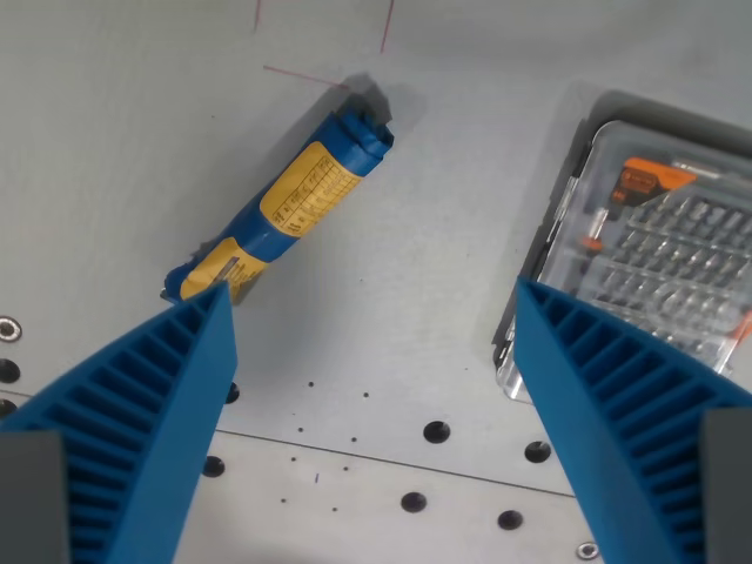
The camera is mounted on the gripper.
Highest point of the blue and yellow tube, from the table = 1.5 inches.
